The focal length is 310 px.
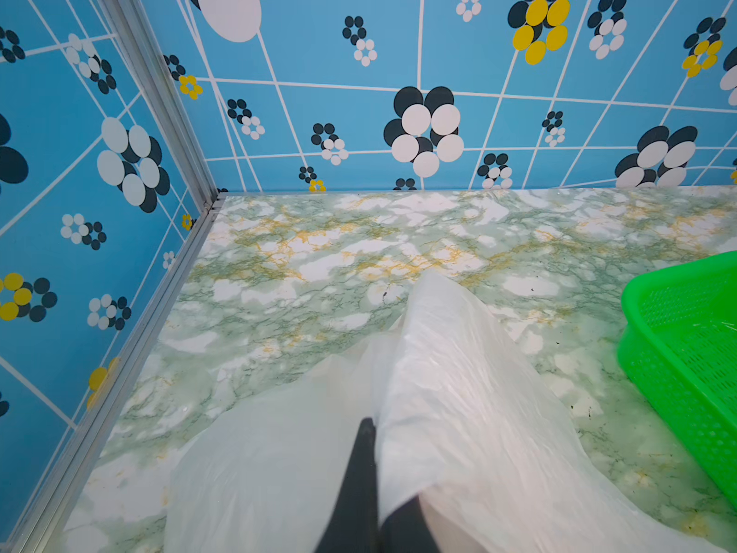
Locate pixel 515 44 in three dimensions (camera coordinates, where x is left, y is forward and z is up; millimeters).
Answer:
(-243, 484, 360)

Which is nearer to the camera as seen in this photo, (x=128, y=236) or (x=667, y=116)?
(x=128, y=236)

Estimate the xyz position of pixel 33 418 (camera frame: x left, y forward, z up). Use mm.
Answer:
(372, 364, -146)

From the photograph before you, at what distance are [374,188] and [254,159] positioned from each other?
0.26 metres

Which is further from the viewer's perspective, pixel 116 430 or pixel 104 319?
pixel 104 319

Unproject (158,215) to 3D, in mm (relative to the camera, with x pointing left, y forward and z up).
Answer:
(370, 548, 102)

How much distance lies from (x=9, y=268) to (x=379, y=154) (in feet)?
1.77

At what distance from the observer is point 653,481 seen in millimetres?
321

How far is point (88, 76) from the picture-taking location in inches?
16.00

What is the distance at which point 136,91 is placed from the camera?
487 millimetres

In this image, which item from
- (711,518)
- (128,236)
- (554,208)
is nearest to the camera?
(711,518)

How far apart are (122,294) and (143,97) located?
302 mm

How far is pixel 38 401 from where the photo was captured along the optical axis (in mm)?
367

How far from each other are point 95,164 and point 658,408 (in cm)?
76.0

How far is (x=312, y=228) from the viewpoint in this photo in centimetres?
56.9

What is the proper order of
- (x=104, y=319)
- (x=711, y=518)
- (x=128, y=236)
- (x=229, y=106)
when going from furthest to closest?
(x=229, y=106) > (x=128, y=236) > (x=104, y=319) > (x=711, y=518)

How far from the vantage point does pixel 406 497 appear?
0.07 meters

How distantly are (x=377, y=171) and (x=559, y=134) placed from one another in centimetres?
36.4

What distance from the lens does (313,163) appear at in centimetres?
63.0

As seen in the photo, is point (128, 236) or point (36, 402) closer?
point (36, 402)

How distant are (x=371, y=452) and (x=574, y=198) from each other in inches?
27.57

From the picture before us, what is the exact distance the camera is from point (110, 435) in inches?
14.29

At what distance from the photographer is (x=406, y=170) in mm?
643
